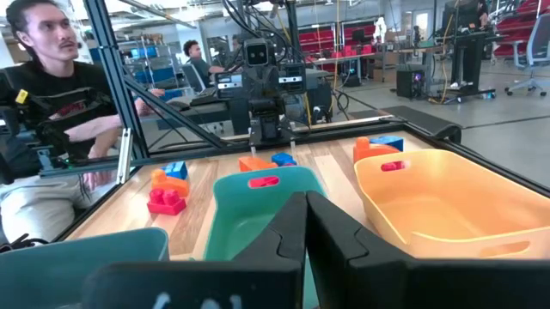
Sliding the orange block at (163, 181) straight sideways in the image until it meets the blue block at (392, 141), which direction would it travel: left or right? -> right
To crop this photo so the red two-stud block at (167, 204) stays in but the blue block at (392, 141) is cut off, which side should I trim from, left or right? -> right
Which half of the photo, left or right, would you crop off to get rid of the orange block at (163, 181)? -> left
Pushing the red two-stud block at (167, 204) leftward: does that bring it nearer the image centre? -> no
